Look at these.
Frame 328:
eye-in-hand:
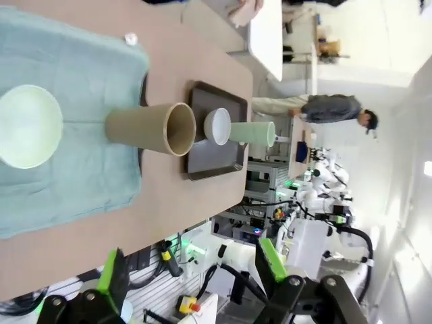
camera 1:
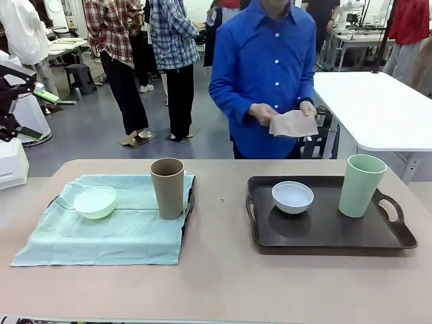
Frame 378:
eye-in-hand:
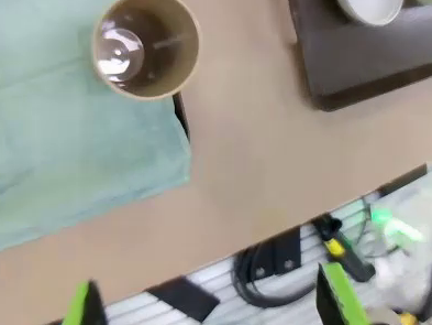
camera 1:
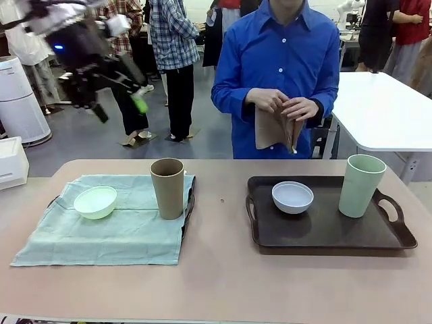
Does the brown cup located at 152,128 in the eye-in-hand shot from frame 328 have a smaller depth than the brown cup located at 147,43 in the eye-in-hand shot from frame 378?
Yes
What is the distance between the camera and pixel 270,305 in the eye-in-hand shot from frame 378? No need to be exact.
76 cm
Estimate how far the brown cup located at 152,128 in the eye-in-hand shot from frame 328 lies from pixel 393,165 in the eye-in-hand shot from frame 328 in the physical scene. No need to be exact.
565 cm
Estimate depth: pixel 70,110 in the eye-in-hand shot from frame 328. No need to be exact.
37 cm
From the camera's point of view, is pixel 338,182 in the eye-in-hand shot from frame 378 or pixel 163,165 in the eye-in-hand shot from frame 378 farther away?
Pixel 338,182 in the eye-in-hand shot from frame 378
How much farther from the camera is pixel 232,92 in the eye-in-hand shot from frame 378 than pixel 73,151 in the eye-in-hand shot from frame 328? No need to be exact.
12 cm
